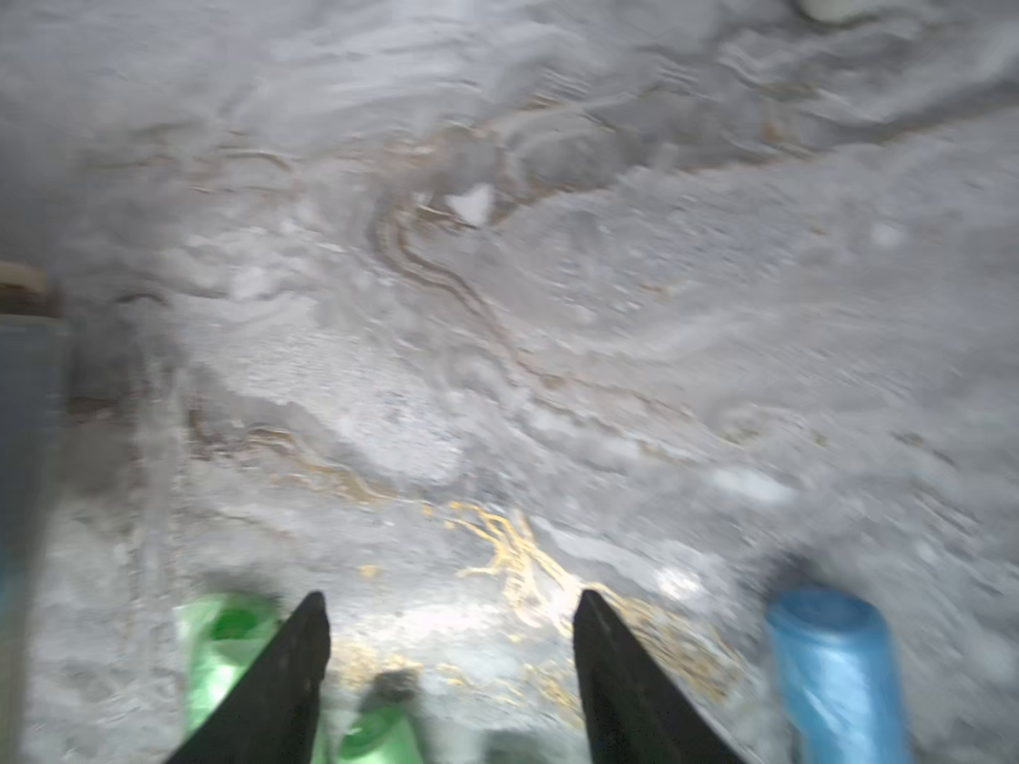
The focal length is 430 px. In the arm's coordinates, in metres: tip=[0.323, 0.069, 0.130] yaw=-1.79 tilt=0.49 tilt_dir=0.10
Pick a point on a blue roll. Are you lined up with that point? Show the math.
Blue roll: at (837, 666)
Where the gripper would land: (497, 481)
Error right in the image ~ 0.131 m
Error up in the image ~ -0.052 m
Image right, in the arm's axes = (cos(yaw), sin(yaw)) = (cos(-1.79), sin(-1.79)) = (-0.217, -0.976)
Image up, in the arm's axes = (-sin(yaw), cos(yaw)) = (0.976, -0.217)
Move = error right * image right + error up * image up = 0.131 * (-0.217, -0.976) + (-0.052) * (0.976, -0.217) = (-0.079, -0.117) m
Goal = tip + move = (0.323, 0.069) + (-0.079, -0.117) = (0.244, -0.048) m
Distance to move = sqrt((-0.079)**2 + (-0.117)**2) = 0.141 m
Lined up (within 0.02 m)? 0.141 >= 0.02, so no
